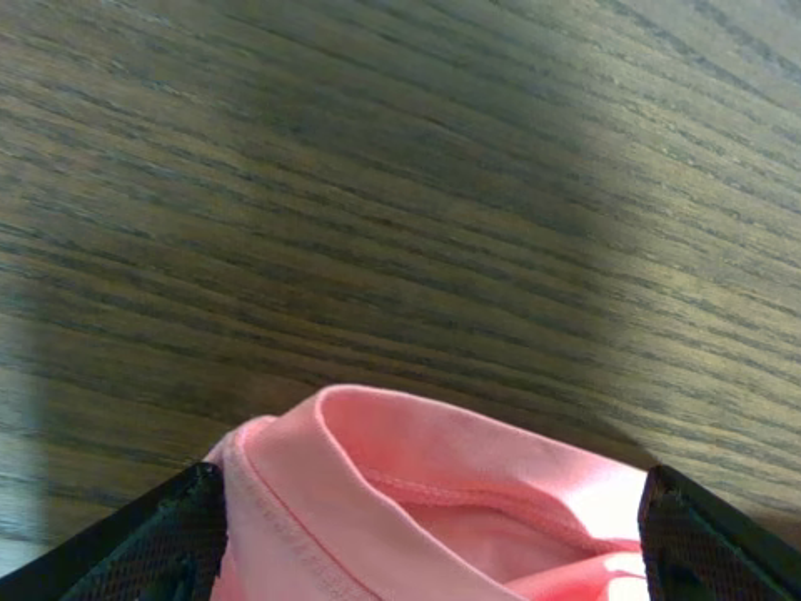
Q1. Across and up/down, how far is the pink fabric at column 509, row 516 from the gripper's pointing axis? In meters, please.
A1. right by 0.019 m, down by 0.022 m

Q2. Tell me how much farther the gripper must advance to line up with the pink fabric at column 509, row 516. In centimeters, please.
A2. ~1.5 cm

